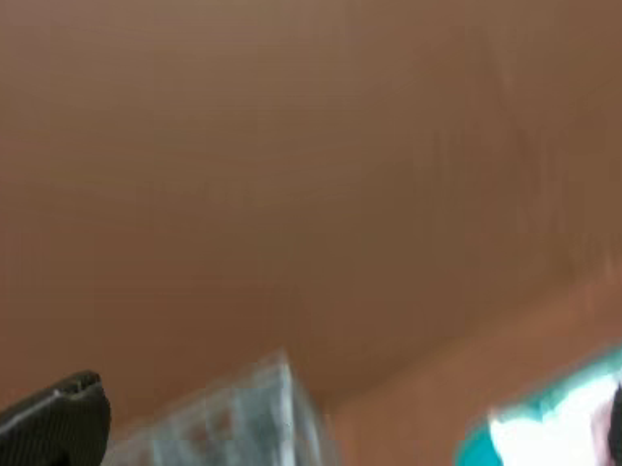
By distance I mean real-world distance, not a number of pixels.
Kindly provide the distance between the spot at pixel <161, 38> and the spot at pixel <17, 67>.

roughly 15.1 centimetres

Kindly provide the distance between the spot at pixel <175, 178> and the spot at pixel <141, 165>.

roughly 3.9 centimetres

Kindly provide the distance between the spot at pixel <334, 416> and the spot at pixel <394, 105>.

roughly 37.4 centimetres

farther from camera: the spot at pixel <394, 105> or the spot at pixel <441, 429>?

the spot at pixel <394, 105>

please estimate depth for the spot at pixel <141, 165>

roughly 60.0 centimetres

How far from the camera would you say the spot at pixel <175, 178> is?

roughly 60.4 centimetres

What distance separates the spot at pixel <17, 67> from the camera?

roughly 57.5 centimetres

